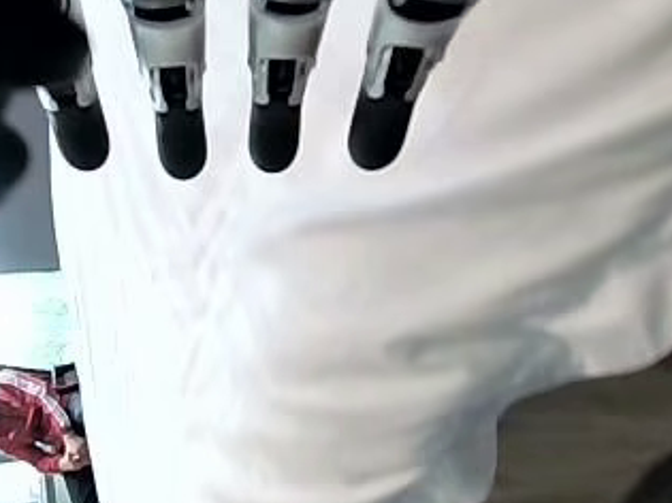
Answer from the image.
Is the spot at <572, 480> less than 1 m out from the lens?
yep
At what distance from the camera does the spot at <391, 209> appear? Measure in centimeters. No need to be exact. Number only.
27
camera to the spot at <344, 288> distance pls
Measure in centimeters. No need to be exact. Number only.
30
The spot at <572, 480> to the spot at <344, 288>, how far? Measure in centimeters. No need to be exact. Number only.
31
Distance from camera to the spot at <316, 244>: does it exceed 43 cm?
nope
